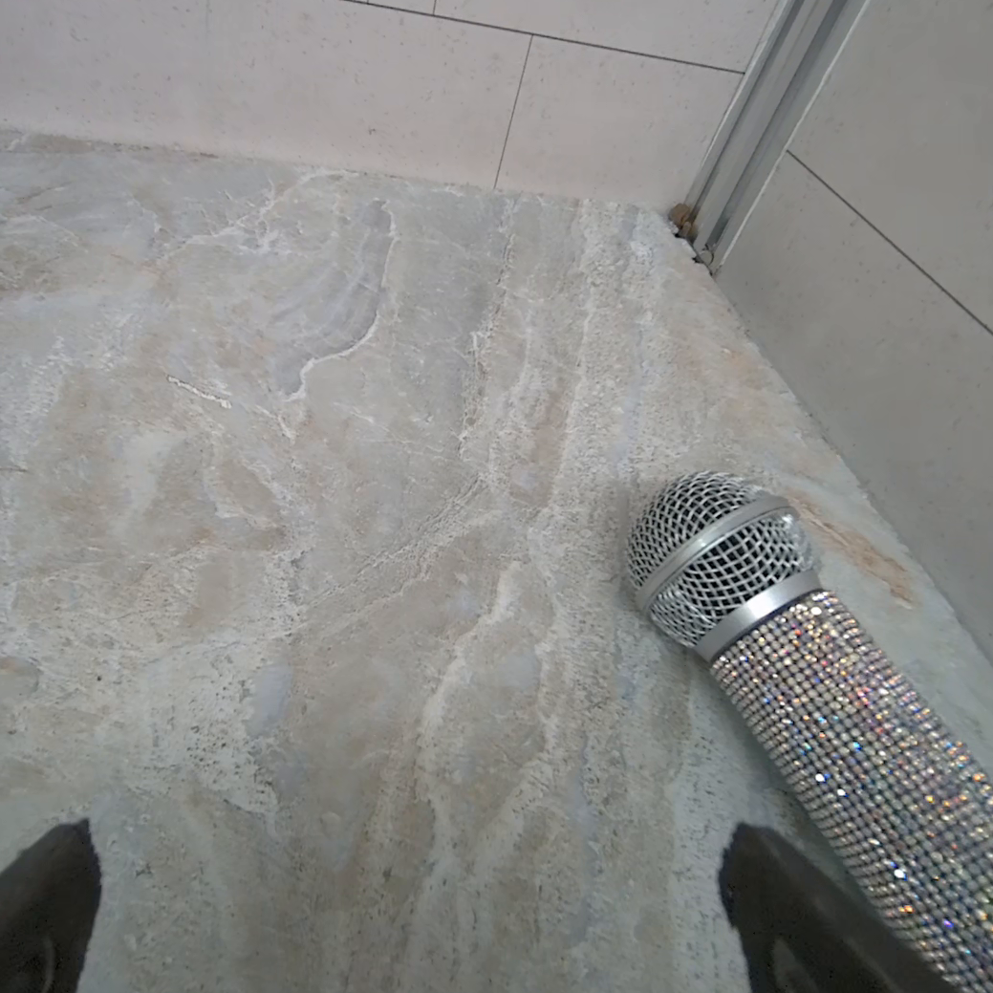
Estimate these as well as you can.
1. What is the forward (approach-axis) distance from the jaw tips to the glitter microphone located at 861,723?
Approximately 58 mm.
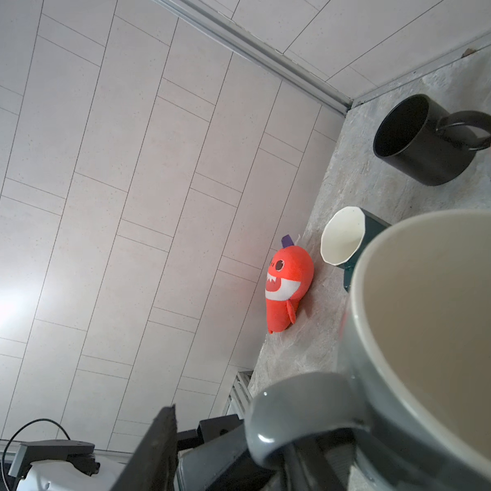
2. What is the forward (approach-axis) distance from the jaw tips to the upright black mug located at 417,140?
Approximately 317 mm.
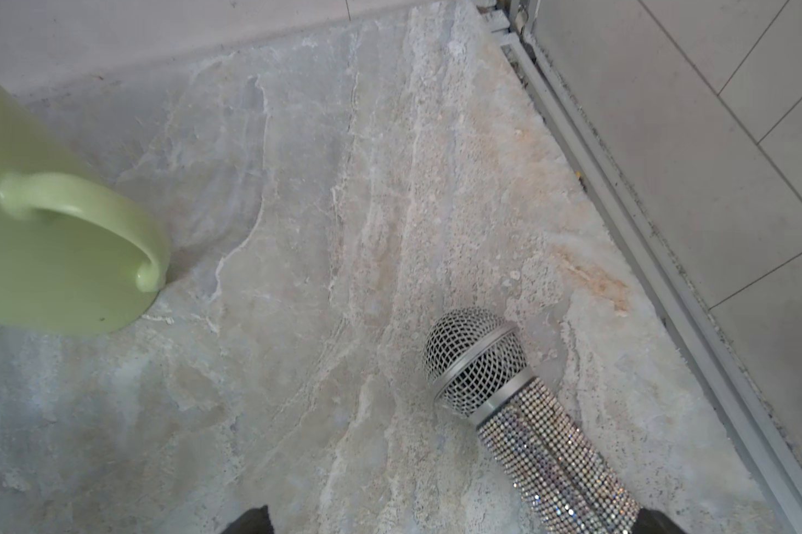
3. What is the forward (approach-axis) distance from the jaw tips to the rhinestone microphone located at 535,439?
Approximately 53 mm.
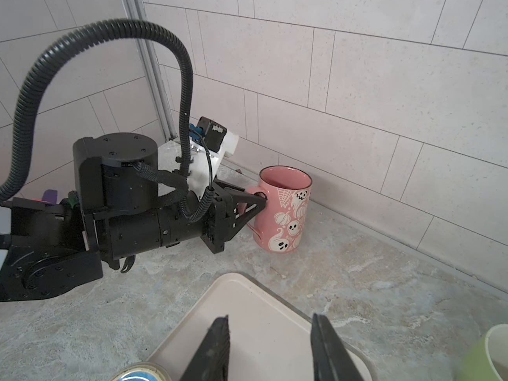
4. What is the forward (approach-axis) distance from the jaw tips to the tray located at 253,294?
Approximately 258 mm.
